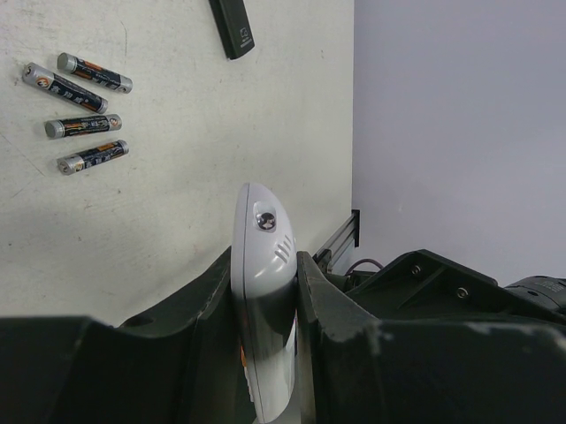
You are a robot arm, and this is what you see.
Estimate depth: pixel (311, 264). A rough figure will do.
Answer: around 12cm
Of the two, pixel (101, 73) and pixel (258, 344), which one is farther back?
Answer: pixel (101, 73)
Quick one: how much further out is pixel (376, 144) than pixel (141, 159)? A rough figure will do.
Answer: around 50cm
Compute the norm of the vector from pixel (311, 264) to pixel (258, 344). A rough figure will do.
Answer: around 3cm
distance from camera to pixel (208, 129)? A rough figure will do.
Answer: around 31cm
